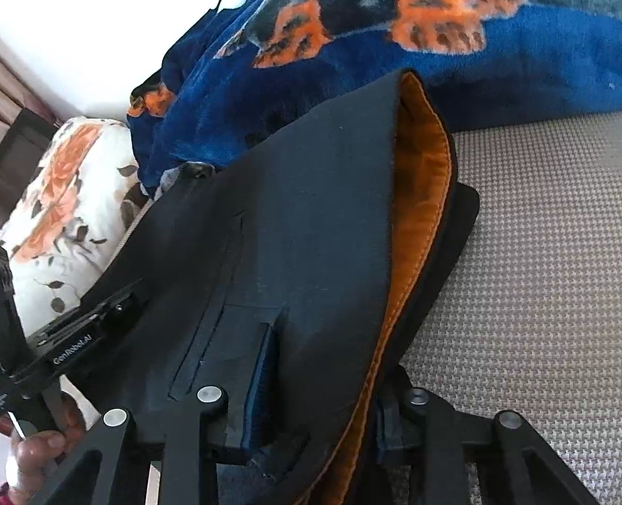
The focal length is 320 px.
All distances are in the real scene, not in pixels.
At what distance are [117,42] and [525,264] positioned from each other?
0.679m

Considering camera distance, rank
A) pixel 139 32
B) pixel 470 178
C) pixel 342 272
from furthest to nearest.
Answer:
1. pixel 139 32
2. pixel 470 178
3. pixel 342 272

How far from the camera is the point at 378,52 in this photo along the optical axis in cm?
14.7

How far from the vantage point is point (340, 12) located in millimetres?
144

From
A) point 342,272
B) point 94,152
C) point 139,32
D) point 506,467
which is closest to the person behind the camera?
point 506,467

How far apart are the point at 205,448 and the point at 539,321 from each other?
11.3cm

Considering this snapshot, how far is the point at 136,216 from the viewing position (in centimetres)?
49.4

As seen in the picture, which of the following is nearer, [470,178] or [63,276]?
[470,178]

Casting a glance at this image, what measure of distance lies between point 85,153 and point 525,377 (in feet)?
2.369

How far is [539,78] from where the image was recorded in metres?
0.113

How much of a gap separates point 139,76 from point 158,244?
46.0 centimetres

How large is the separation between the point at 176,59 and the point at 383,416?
0.437m

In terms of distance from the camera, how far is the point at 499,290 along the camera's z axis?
106mm

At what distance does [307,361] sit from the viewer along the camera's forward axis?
0.098 metres

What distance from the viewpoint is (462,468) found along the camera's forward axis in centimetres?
4.9

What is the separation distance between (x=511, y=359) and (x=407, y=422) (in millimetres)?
49

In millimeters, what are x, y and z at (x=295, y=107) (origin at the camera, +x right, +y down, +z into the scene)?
(-11, -98, 198)

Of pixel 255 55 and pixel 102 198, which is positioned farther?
pixel 102 198

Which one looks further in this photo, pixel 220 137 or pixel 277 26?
pixel 220 137

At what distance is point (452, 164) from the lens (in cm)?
10.7

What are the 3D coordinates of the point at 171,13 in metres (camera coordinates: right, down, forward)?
(-0.221, -0.376, 0.355)

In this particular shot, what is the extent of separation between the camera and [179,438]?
6.0cm

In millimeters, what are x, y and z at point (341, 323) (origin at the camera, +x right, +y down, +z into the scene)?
(9, 22, 95)
